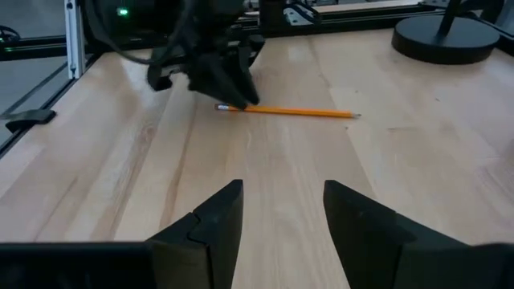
I'm aiming for the pencil @ (299, 111): left or right from here? right
How much more forward travel do the fingers need to be level with the pencil @ (299, 111)? No need to be exact. 23 cm
